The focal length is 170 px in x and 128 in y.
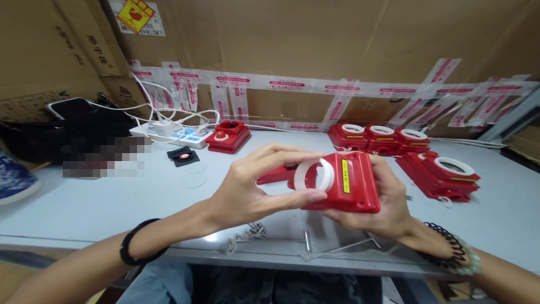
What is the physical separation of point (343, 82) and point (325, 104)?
0.08 meters

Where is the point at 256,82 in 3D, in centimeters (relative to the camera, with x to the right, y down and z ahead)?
(-3.3, -22.5, 38.3)

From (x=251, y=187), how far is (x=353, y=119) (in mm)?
458

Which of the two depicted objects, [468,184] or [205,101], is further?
[205,101]

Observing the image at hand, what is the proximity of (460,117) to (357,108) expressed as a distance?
0.933ft

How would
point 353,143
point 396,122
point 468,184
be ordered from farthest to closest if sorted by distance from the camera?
point 396,122 > point 353,143 > point 468,184

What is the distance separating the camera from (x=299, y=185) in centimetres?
19.1

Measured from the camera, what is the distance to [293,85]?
0.38m

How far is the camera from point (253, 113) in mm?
477

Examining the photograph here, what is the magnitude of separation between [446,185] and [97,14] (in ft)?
2.57

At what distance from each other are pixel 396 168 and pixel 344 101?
24.1 cm

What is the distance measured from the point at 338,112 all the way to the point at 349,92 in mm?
78

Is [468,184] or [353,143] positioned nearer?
[468,184]

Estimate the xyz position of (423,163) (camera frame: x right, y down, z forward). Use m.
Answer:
(0.307, 0.027, 0.340)

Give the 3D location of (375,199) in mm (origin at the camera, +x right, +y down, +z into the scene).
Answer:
(84, 49, 142)

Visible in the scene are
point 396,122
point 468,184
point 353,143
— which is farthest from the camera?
point 396,122

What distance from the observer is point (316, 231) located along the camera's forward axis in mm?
262

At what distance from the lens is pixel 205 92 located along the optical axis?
428 millimetres

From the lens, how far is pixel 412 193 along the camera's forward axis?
1.086 ft

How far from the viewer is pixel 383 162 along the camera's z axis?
0.575 ft

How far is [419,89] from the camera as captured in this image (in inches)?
14.60

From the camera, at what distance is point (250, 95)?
41.7cm
